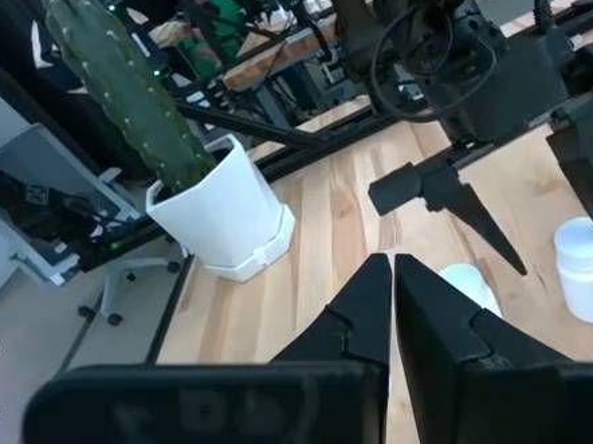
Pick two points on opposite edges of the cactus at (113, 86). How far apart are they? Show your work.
Actual size ~ 6.4 cm
Edges: (95, 100), (146, 62)
Apparent size = sqrt((146 - 95)**2 + (100 - 62)**2) = 64 px
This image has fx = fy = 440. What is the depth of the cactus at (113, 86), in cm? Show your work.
Distance from the camera = focal length * actual size / apparent size = 440 * 6.4 / 64 = 44.0 cm
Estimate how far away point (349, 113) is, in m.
0.795
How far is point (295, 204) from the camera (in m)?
0.644
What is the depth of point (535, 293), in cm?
34.8
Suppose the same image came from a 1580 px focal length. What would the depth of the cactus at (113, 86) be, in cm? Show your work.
Distance from the camera = focal length * actual size / apparent size = 1580 * 6.4 / 64 = 158.0 cm
